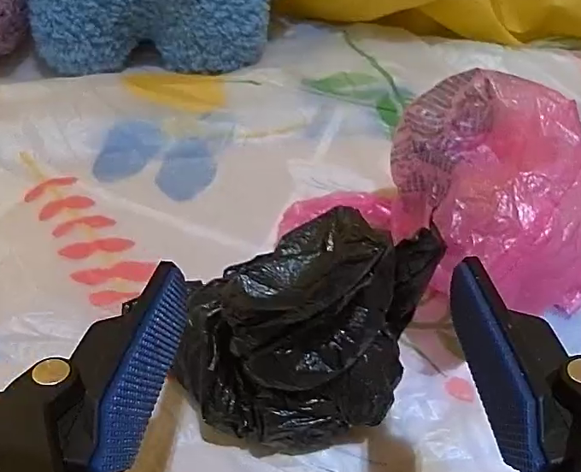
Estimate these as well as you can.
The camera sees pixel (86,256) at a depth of 8.3 in.
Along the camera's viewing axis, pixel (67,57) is 11.7 in out.
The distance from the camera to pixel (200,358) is 5.8 in.
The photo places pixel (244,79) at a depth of 12.0 in.
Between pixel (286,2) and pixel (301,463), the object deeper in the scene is pixel (286,2).
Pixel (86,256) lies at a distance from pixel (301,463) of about 4.8 in.
